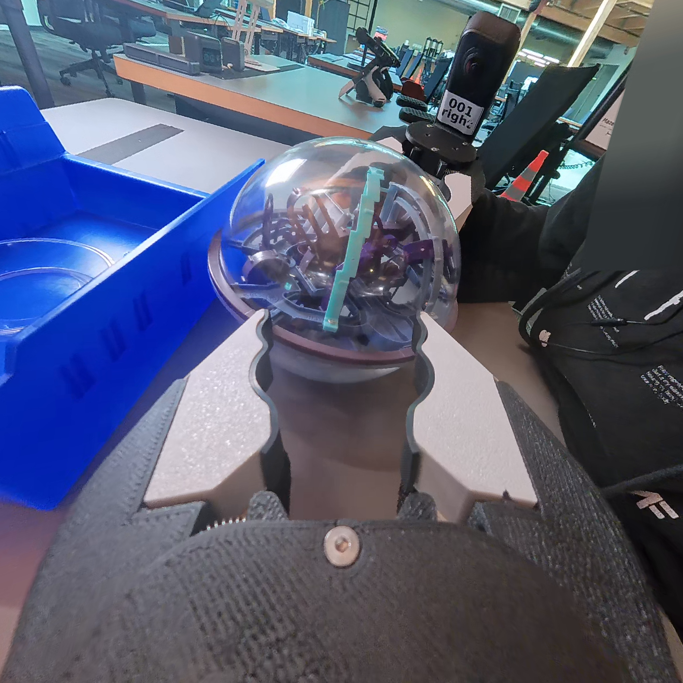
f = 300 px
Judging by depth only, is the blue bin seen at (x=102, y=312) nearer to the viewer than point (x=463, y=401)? No.
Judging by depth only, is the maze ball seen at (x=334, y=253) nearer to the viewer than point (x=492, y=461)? No.
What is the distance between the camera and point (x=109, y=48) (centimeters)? 295.7cm.
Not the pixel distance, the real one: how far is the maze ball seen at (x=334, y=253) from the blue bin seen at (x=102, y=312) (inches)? 4.2in.
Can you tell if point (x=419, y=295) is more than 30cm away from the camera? No.
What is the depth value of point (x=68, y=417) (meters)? 0.135m.
